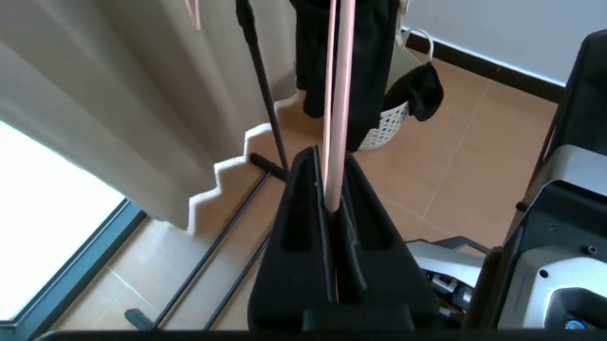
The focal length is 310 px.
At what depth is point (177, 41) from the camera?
0.76 meters

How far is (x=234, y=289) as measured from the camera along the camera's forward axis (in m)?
1.12

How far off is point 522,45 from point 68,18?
152.0 cm

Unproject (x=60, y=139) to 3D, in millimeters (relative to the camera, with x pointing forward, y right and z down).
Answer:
(639, -506, -67)

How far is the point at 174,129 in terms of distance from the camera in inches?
36.65

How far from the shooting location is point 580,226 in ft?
1.12

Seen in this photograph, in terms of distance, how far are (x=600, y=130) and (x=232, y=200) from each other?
3.743 feet

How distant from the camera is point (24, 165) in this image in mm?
889

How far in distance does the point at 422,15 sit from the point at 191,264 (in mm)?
1471

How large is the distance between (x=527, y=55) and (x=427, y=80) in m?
0.53

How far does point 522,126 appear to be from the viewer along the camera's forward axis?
132.4cm

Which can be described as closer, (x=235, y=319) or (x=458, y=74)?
(x=235, y=319)

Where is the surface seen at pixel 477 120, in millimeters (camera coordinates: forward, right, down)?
(1361, 788, -226)

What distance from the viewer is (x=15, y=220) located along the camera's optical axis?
944 mm

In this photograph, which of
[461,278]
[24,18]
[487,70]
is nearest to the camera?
[24,18]

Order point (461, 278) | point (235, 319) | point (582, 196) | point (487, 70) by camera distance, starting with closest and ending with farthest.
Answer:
1. point (582, 196)
2. point (461, 278)
3. point (235, 319)
4. point (487, 70)

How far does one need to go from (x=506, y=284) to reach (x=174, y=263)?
3.722ft

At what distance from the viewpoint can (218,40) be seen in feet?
2.81

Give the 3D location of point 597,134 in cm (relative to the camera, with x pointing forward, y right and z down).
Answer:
(35.8, 35.0, -4.3)

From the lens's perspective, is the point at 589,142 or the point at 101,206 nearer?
the point at 589,142

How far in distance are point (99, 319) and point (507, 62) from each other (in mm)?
1952

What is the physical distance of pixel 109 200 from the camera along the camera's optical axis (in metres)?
1.20

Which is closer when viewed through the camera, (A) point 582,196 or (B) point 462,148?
(A) point 582,196
